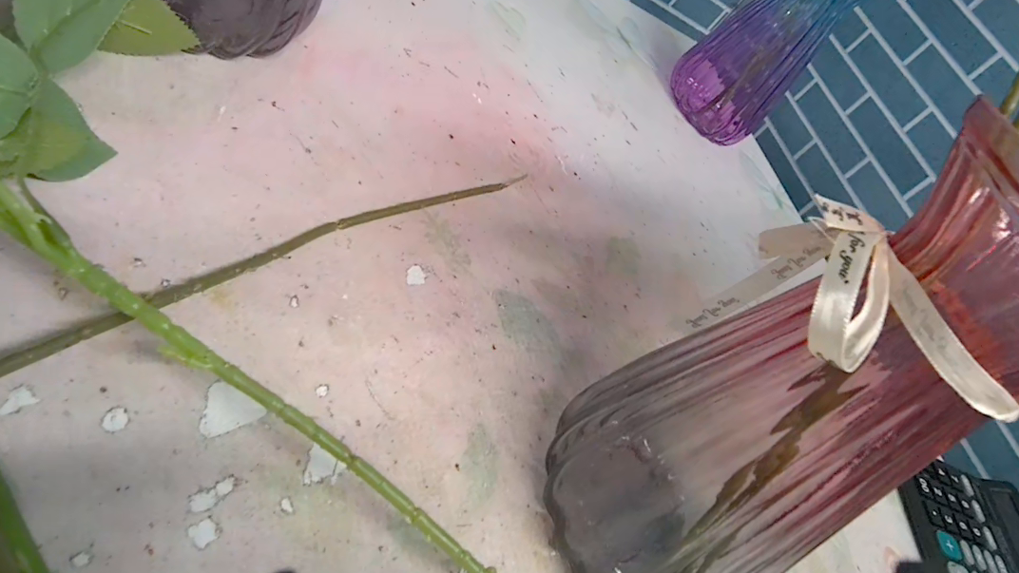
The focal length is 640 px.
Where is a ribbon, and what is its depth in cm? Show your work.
Location: (844, 237)
Endpoints: (852, 372), (889, 245)
Apparent size = √((889 − 852)² + (372 − 245)²) = 132 px
Physical size ≈ 3.9 cm
Distance = focal length × physical size / apparent size = 640 × 3.9 / 132 = 18.9 cm
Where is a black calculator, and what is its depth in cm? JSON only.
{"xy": [977, 534], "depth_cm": 51.7}
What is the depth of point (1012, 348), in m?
0.18
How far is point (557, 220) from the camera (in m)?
0.41
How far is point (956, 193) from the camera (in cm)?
18.7
